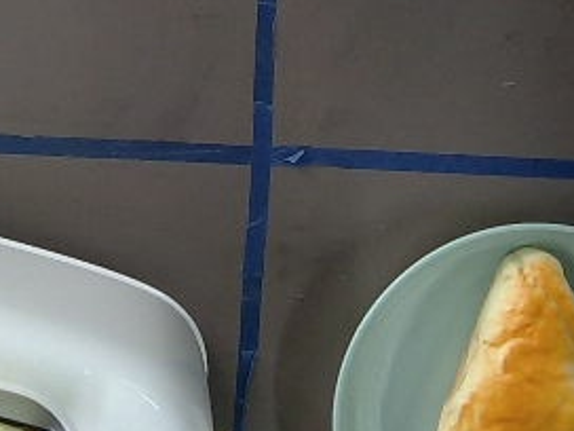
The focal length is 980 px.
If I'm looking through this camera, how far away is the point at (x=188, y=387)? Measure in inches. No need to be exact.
15
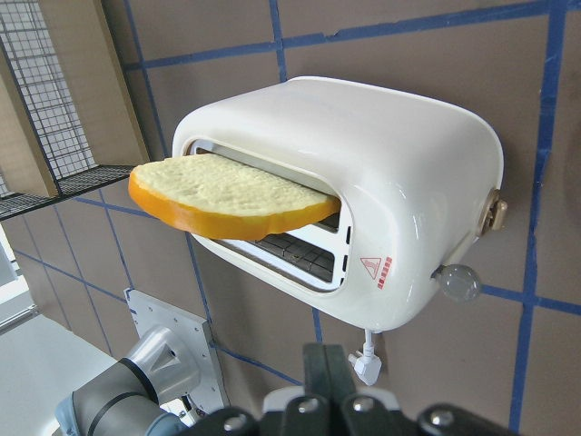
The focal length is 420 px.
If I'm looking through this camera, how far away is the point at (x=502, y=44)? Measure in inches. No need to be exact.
12
